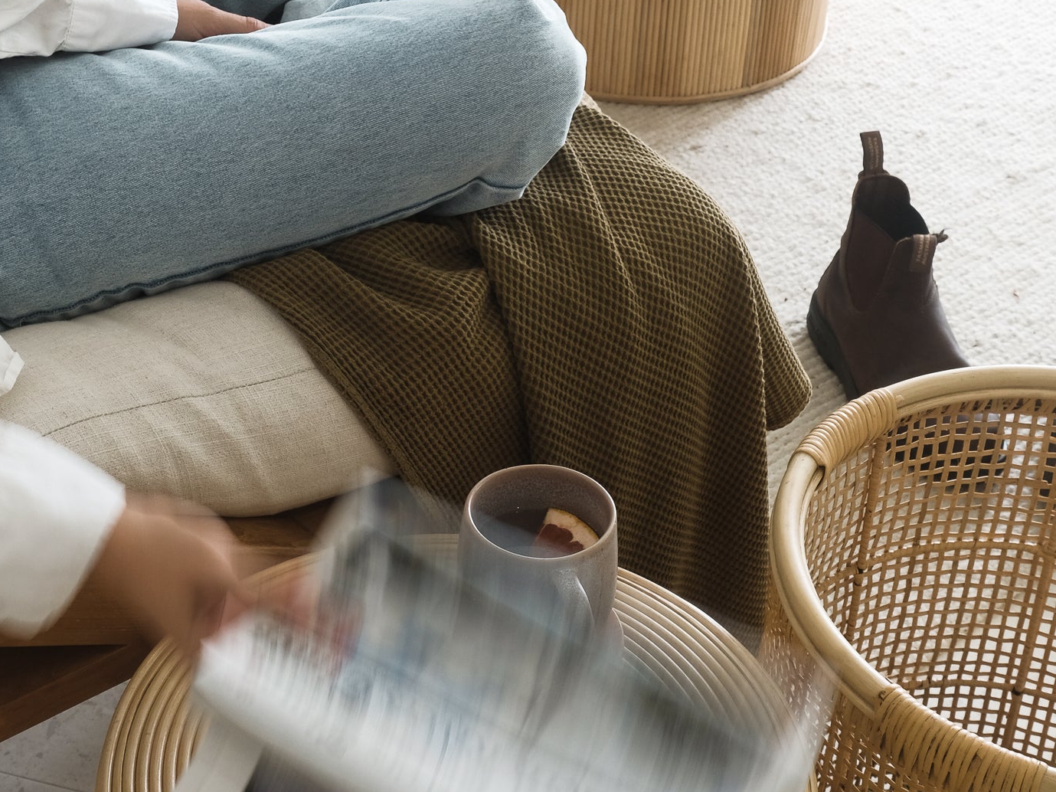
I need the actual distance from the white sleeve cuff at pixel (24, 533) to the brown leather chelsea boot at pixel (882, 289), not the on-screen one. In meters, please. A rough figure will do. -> Around 1.0 m
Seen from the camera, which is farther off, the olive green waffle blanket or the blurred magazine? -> The olive green waffle blanket
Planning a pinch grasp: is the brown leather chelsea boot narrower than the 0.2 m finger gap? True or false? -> True
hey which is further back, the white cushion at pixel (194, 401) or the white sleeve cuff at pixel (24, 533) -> The white cushion
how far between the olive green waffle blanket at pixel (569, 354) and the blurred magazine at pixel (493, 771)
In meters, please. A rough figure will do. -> Around 0.5 m
